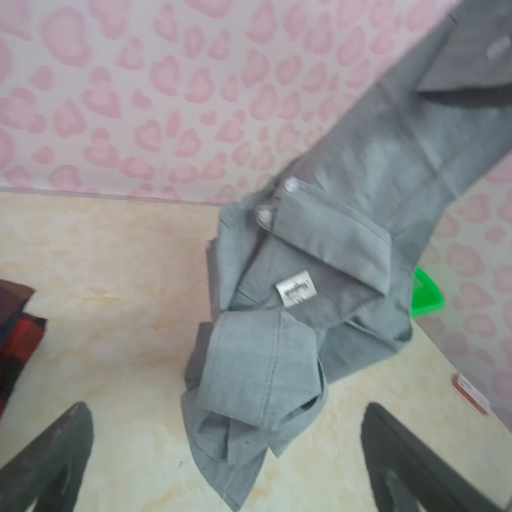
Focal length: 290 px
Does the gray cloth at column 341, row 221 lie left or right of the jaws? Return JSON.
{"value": "right"}
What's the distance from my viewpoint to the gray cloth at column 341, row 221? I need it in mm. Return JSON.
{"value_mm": 201}
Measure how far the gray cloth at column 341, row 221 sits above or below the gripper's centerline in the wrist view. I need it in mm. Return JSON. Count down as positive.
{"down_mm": -18}
